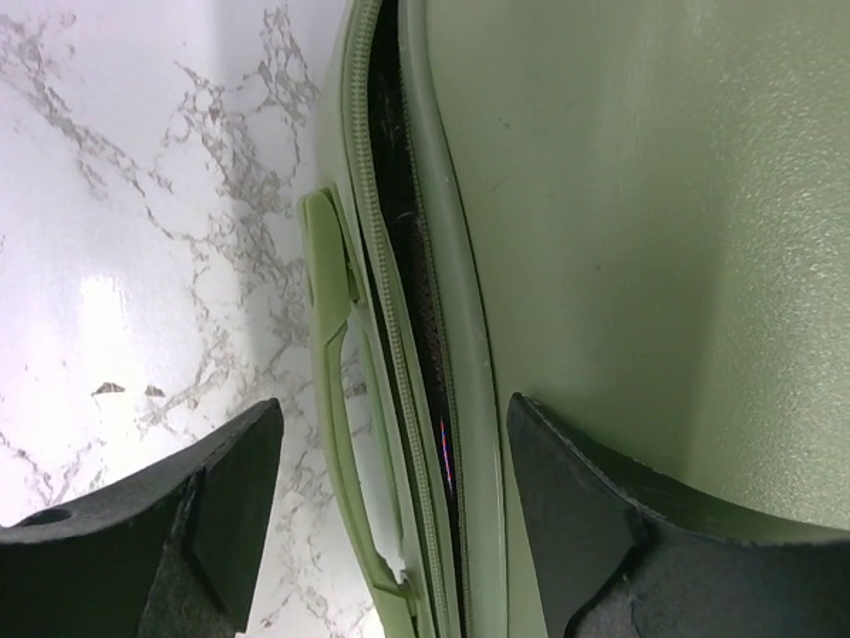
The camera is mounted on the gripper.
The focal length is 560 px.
Query: To get to the zipper track at x=364, y=22, must the luggage at x=576, y=228 move right or left in the picture?
Result: Left.
Query: Ignoring left and right, is the zipper track at x=364, y=22 up or down from the luggage at x=576, y=228 in the picture?
Result: Up.
